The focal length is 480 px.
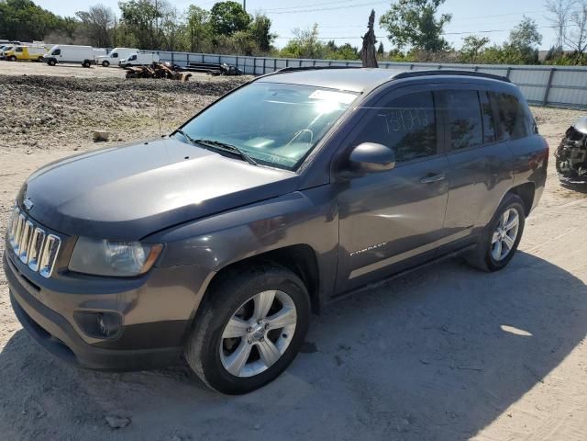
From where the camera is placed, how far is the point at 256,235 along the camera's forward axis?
8.58ft

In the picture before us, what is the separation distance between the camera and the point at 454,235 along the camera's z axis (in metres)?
4.11

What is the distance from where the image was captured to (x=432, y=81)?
12.6 feet

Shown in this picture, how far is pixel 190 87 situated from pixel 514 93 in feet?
66.0

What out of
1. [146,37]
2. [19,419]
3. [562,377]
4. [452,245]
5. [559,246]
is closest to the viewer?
[19,419]

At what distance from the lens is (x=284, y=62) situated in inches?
1751

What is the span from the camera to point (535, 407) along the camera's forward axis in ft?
9.59

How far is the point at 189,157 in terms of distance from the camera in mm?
3174

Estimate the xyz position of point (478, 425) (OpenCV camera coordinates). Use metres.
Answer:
(1.06, 1.17, 2.75)

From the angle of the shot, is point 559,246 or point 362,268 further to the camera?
point 559,246

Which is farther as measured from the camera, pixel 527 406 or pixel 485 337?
pixel 485 337

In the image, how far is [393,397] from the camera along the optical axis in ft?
9.64

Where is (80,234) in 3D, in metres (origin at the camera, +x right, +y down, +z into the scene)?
(-1.06, 0.07, 2.39)

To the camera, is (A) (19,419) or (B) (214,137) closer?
(A) (19,419)

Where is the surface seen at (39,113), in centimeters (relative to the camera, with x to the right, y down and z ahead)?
(-640, -270, 1215)

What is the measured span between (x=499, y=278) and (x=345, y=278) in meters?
2.17

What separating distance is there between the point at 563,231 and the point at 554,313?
2410 millimetres

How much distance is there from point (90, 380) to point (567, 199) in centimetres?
739

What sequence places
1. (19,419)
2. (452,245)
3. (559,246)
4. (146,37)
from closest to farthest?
1. (19,419)
2. (452,245)
3. (559,246)
4. (146,37)

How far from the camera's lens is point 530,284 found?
4.58 metres

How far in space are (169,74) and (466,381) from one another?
3148 cm

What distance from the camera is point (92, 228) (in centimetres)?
238

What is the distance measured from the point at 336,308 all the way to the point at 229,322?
1467 mm
